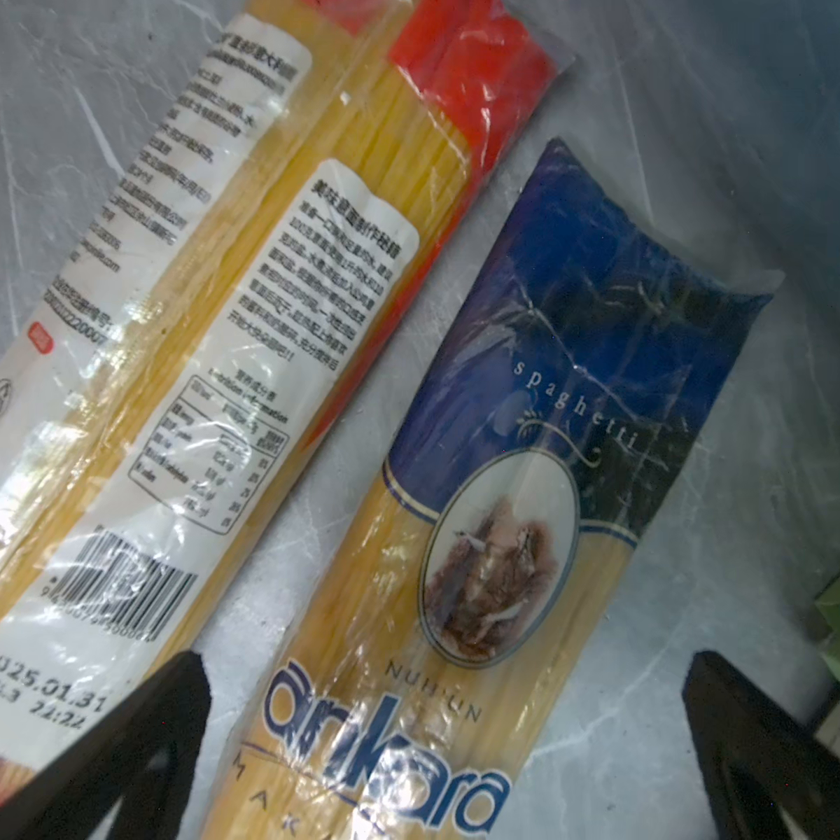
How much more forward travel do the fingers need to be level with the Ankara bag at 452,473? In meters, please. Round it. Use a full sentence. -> Moving straight along its axis, the tool tip reaches the level of the Ankara bag at 452,473 after 0.04 meters.
